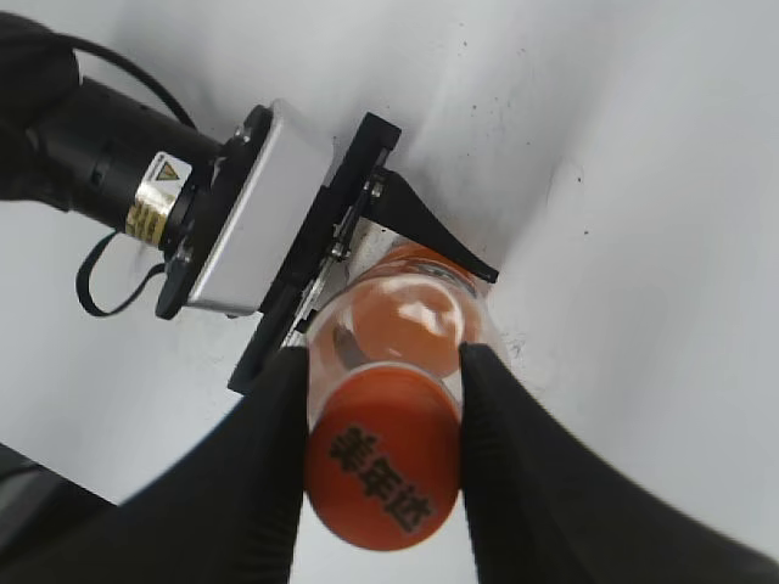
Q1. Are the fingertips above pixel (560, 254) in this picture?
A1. No

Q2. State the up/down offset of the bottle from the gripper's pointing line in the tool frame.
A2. 0.8 cm up

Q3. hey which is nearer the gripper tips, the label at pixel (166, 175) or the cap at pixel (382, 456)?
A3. The cap

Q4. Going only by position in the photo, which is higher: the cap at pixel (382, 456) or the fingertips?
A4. The fingertips

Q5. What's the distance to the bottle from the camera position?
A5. 11.1 cm

